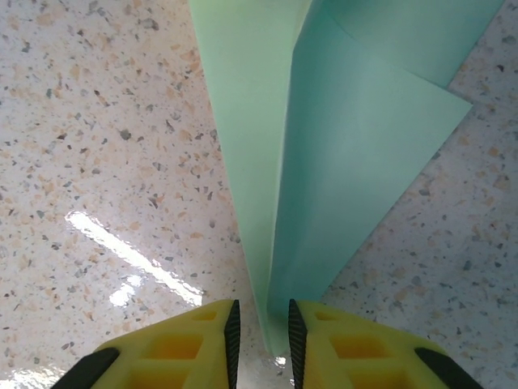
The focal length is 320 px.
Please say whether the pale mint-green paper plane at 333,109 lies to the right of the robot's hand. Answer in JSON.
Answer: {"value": true}
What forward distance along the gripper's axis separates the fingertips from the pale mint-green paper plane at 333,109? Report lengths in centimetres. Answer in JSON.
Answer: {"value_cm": 3.1}
